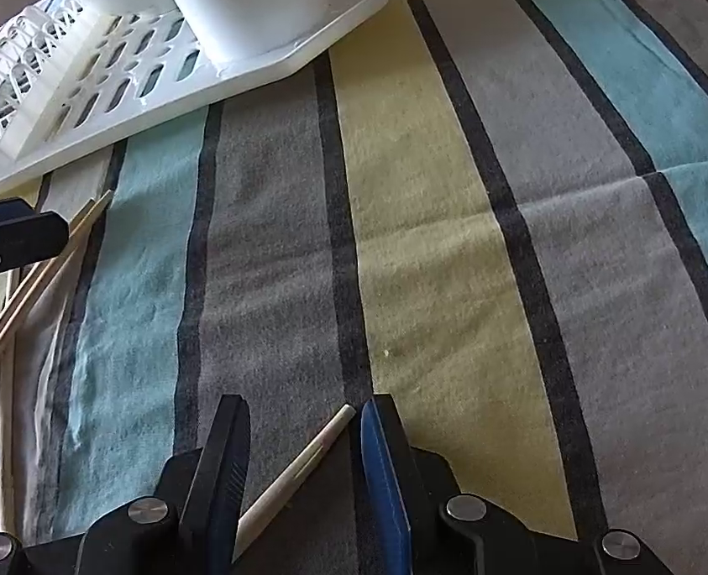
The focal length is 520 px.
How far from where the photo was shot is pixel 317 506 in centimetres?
12.0

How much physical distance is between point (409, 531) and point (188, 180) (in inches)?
6.43

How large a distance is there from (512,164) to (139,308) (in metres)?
0.135

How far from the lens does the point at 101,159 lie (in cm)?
22.5

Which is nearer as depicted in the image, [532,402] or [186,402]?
[532,402]

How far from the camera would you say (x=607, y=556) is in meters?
0.068

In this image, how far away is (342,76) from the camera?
21.0 centimetres

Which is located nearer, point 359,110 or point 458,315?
point 458,315

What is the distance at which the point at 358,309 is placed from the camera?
14.7 centimetres

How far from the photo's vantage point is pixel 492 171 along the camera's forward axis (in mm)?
162

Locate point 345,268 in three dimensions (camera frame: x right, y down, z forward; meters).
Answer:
(-0.002, -0.006, 0.155)

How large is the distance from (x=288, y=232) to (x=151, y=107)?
0.320 ft

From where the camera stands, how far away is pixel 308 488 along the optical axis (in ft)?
0.404

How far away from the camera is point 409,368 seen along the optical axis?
13.4 cm

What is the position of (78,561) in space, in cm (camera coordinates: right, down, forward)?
(-3.9, 4.0, 5.9)

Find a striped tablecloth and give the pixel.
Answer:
(557, 188)

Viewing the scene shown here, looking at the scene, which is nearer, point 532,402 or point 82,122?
point 532,402

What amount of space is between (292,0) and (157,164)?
9.4cm
